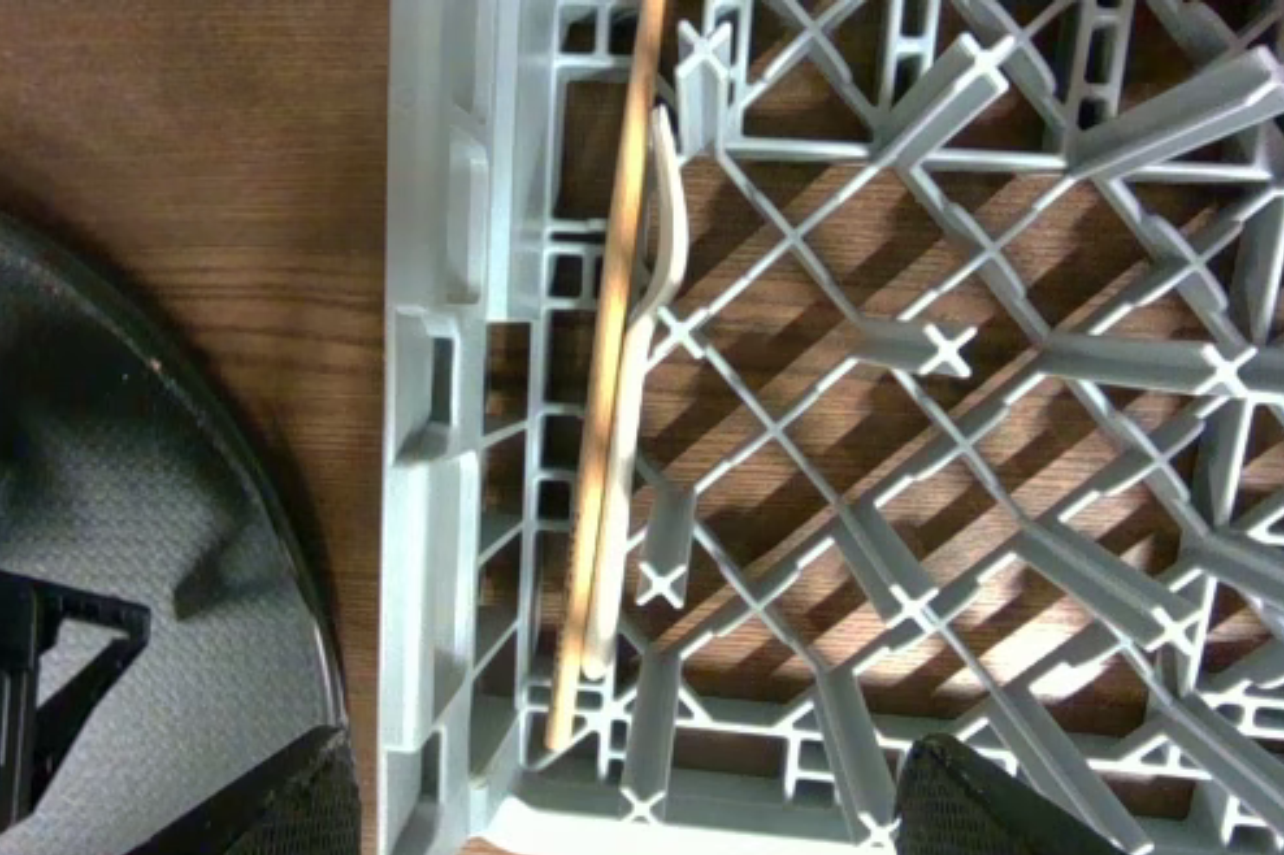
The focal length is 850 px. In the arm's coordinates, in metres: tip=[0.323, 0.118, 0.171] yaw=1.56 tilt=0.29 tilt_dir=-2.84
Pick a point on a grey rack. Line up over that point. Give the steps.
Grey rack: pixel (430, 391)
Going straight down, the gripper lands at: (669, 560)
Error right in the image ≈ -0.055 m
Error up in the image ≈ 0.035 m
Image right, in the arm's axes = (cos(yaw), sin(yaw)) = (cos(1.56), sin(1.56)) = (0.011, 1.000)
Image up, in the arm's axes = (-sin(yaw), cos(yaw)) = (-1.000, 0.011)
Move = error right · image right + error up · image up = -0.055 · (0.011, 1.000) + 0.035 · (-1.000, 0.011) = (-0.036, -0.055) m
New position = tip + move = (0.323, 0.118) + (-0.036, -0.055) = (0.287, 0.063) m
Distance to move = √((-0.036)² + (-0.055)²) = 0.066 m
Lined up before the move (within 0.02 m)? 0.066 ≥ 0.02, so no
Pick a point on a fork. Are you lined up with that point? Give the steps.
Fork: pixel (612, 541)
Going straight down, the gripper lands at: (669, 560)
Error right in the image ≈ -0.019 m
Error up in the image ≈ -0.010 m, ignoring height (the point only appears above the landing spot because of the viewpoint)
Image right, in the arm's axes = (cos(yaw), sin(yaw)) = (cos(1.56), sin(1.56)) = (0.011, 1.000)
Image up, in the arm's axes = (-sin(yaw), cos(yaw)) = (-1.000, 0.011)
Move = error right · image right + error up · image up = -0.019 · (0.011, 1.000) + (-0.010) · (-1.000, 0.011) = (0.010, -0.019) m
New position = tip + move = (0.323, 0.118) + (0.010, -0.019) = (0.333, 0.099) m
Distance to move = √(0.010² + (-0.019)²) = 0.021 m
Lined up (within 0.02 m)? 0.021 ≥ 0.02, so no
